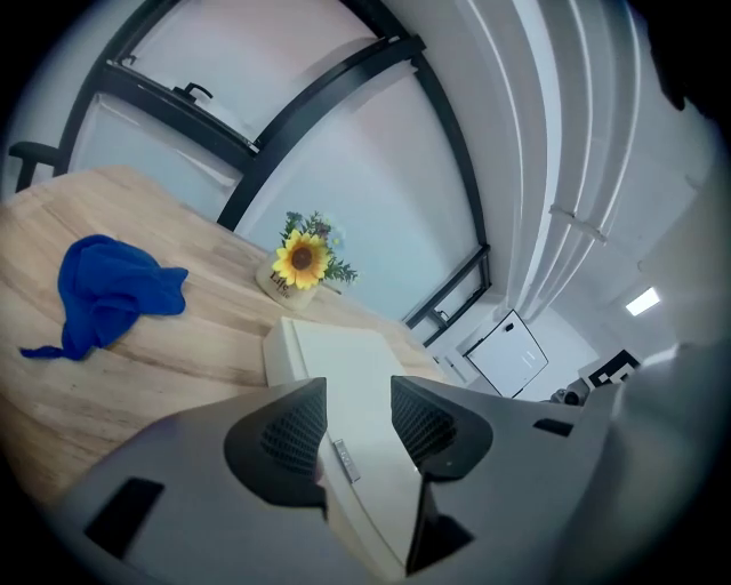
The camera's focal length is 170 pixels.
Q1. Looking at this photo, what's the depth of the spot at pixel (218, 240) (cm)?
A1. 28 cm

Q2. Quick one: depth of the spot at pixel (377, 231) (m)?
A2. 0.93 m

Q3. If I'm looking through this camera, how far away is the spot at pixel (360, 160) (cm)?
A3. 66 cm

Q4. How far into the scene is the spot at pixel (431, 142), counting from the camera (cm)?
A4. 69 cm

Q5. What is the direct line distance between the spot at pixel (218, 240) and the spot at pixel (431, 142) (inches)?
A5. 41 in

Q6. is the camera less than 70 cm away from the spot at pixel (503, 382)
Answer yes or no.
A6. no

